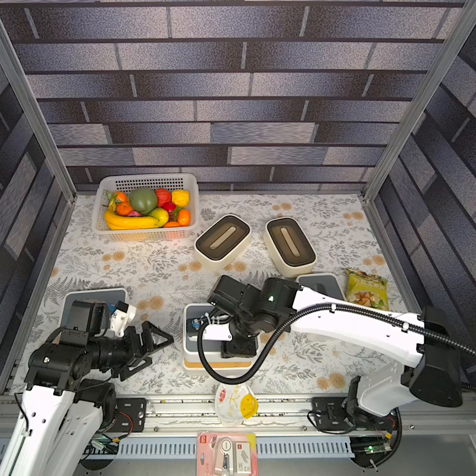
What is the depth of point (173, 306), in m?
0.939
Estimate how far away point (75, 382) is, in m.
0.506
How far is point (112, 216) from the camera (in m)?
1.018
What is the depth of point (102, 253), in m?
1.057
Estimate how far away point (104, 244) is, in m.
1.084
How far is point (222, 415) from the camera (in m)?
0.670
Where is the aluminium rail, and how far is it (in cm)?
(276, 408), 78.1 cm
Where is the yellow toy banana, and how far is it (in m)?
(115, 222), 1.020 m
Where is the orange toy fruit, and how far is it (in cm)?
(184, 216), 108.5 cm
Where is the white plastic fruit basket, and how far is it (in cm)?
(128, 206), 109.7 cm
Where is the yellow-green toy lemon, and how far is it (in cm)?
(160, 213), 106.1 cm
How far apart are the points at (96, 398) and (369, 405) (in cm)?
55.3
